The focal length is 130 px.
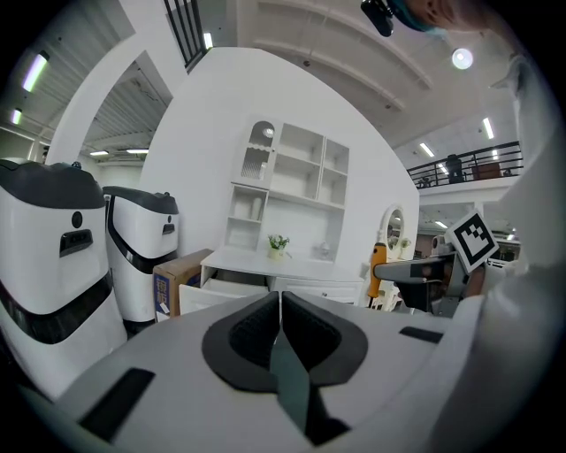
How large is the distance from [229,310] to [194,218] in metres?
1.31

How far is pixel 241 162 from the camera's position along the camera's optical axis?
0.94 m

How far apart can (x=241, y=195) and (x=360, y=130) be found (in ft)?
5.80

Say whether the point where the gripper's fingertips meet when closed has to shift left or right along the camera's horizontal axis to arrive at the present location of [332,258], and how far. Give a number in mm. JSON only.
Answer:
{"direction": "right", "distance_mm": 467}

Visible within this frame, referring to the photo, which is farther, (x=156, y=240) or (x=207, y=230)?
(x=207, y=230)

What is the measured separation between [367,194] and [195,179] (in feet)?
6.25

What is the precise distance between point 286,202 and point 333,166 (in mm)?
681

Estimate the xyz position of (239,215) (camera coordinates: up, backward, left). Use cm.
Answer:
(10.9, -120.4, 38.6)

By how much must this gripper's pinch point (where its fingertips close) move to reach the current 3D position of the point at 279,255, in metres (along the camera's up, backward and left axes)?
(-0.154, -0.859, 0.015)

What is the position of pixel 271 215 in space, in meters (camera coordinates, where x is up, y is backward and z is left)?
(0.110, -1.244, 0.092)

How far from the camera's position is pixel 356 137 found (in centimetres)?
139.9

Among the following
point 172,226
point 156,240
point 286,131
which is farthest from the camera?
point 286,131

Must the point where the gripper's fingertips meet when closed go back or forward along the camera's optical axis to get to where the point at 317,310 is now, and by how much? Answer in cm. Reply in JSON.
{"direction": "back", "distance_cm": 3.6}

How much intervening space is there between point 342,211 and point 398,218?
4.066ft

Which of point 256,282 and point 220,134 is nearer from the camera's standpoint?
point 256,282

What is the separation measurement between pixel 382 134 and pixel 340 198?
3.53 meters

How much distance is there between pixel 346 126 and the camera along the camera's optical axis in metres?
1.37

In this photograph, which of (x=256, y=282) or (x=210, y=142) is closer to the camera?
(x=256, y=282)

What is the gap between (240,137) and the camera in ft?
3.79

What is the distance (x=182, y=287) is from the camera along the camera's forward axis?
38.0 centimetres

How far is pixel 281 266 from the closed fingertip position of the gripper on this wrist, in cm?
72.1

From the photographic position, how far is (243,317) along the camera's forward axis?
0.07 meters

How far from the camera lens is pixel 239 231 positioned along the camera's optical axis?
1.20m

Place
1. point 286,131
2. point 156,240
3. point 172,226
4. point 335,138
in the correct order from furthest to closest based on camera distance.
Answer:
point 335,138 > point 286,131 > point 172,226 > point 156,240

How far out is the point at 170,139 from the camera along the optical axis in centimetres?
103.4

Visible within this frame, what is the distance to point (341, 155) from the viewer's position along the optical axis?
4.064ft

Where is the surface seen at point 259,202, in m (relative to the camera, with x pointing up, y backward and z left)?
(0.207, -1.083, 0.176)
